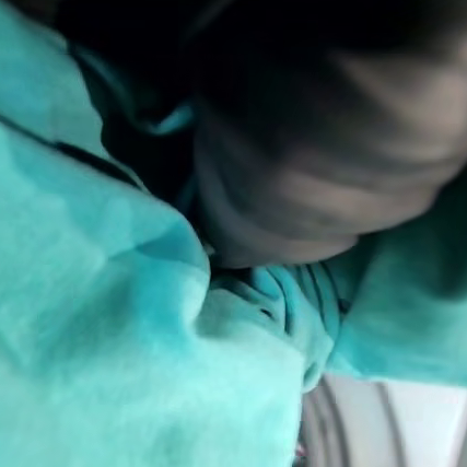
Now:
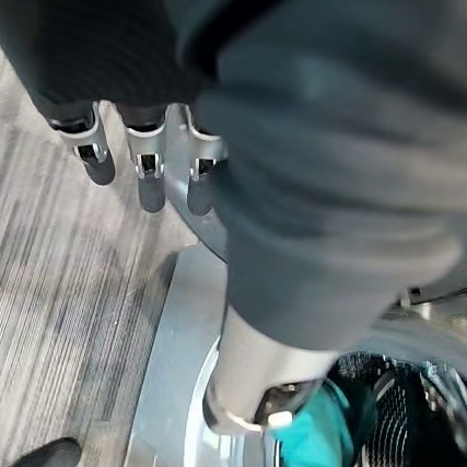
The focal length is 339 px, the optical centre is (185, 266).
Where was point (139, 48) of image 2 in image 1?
moved
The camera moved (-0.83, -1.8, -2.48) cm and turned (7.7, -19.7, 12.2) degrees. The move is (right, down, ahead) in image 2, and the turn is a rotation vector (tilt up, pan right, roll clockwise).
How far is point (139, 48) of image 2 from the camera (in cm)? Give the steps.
Match in image 1: it moved, so can't triangulate
Estimated depth ~ 6.6 cm
